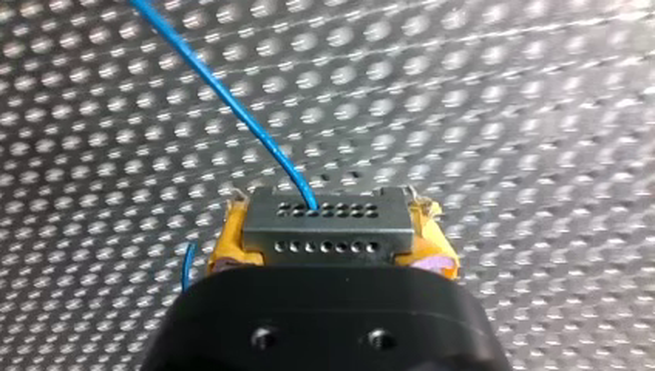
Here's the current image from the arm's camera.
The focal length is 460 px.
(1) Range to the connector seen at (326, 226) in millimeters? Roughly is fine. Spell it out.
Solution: One hundred seventeen millimetres.
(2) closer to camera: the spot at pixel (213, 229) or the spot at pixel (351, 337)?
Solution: The spot at pixel (351, 337).
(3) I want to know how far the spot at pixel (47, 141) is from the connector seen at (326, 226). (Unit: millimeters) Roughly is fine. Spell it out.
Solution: Two hundred sixty-eight millimetres.
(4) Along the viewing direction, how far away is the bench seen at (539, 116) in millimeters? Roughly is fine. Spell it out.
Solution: Two hundred fifty-nine millimetres.
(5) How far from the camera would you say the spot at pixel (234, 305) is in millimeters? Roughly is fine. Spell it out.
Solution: Eighty-one millimetres.
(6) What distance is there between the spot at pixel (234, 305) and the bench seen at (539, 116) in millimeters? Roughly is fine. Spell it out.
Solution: Two hundred thirty-one millimetres.
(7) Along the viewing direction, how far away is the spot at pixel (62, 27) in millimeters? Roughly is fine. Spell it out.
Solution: Two hundred seventy-nine millimetres.
